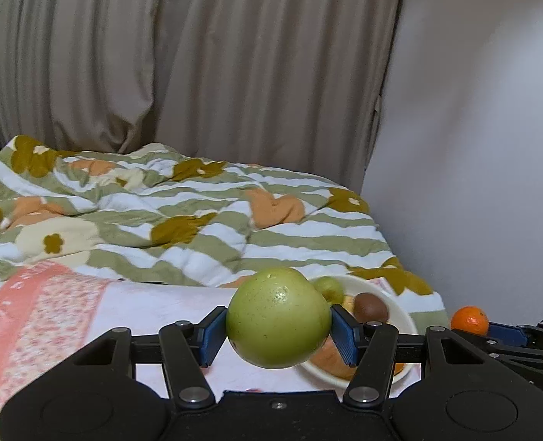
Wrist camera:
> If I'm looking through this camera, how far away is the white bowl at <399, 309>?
Roughly 15.4 in.
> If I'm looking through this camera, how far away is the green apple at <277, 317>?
Roughly 4.7 in.
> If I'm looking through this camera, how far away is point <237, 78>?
Roughly 49.5 in.
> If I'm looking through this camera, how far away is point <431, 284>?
Roughly 35.1 in.
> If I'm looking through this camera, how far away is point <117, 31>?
Roughly 36.8 in.
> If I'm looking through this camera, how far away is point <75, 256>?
Roughly 25.4 in.
